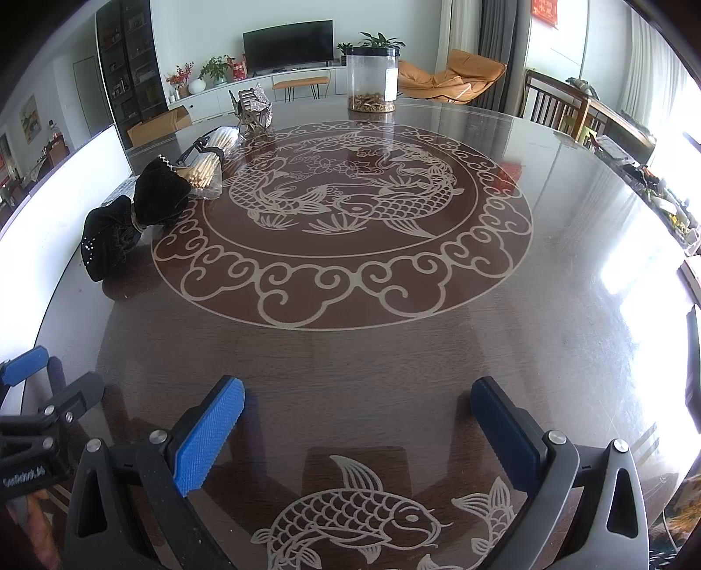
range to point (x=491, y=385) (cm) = 10
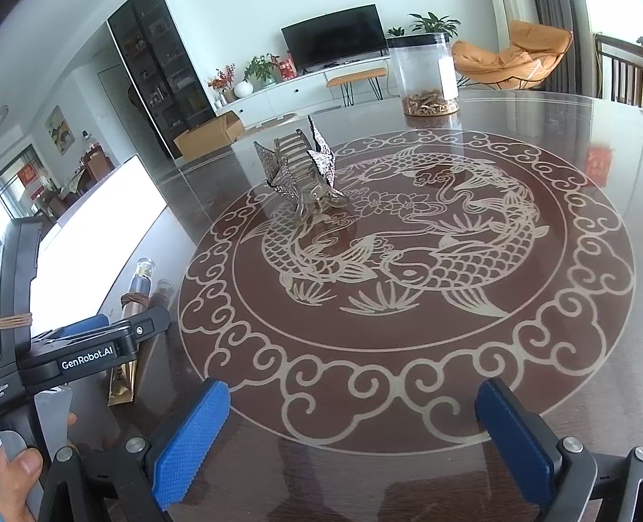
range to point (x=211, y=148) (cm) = 272
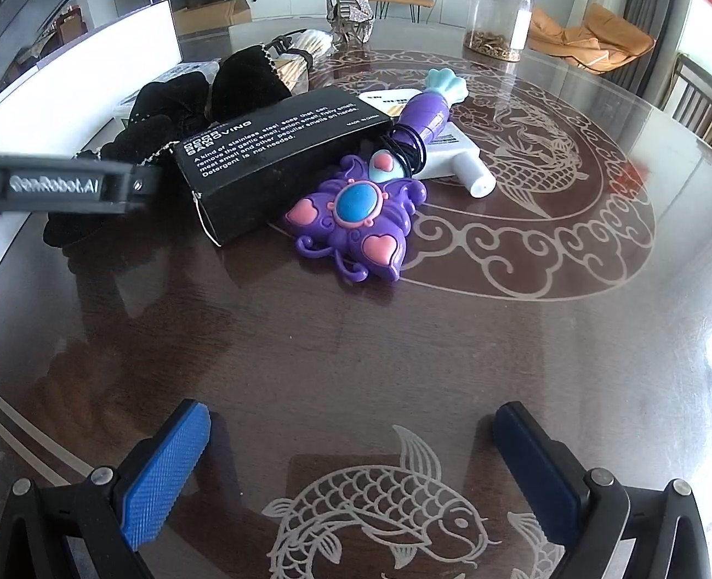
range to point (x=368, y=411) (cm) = 12
